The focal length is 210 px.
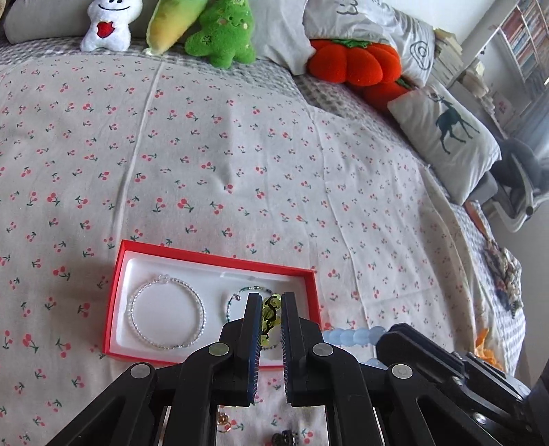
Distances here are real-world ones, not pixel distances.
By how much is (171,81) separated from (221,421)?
44.4 centimetres

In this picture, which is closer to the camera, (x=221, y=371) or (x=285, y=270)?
(x=221, y=371)

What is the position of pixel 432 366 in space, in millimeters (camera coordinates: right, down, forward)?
(78, 67, 94)

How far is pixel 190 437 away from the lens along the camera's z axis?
0.139 feet

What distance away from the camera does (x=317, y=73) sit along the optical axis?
0.664 metres

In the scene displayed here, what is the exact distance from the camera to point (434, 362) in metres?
0.095

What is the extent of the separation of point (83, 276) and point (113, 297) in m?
0.065

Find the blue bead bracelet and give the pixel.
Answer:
(352, 336)

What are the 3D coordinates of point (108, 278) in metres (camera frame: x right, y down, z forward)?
(-0.157, 0.045, 0.200)

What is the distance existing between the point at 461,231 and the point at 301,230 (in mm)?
416

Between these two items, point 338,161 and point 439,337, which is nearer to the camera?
point 439,337

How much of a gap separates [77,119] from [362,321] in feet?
1.541

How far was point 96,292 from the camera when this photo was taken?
0.187 metres

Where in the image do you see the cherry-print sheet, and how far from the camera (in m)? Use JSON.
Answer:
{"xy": [241, 155], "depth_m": 0.343}

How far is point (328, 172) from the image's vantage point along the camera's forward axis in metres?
0.424

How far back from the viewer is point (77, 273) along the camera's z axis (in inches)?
7.18

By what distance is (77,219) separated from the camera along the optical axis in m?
0.203

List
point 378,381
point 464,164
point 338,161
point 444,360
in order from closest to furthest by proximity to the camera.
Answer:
point 378,381
point 444,360
point 338,161
point 464,164

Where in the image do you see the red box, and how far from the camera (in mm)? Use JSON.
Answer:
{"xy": [119, 291], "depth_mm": 169}

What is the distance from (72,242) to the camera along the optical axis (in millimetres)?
191

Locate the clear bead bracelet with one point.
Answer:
(168, 313)
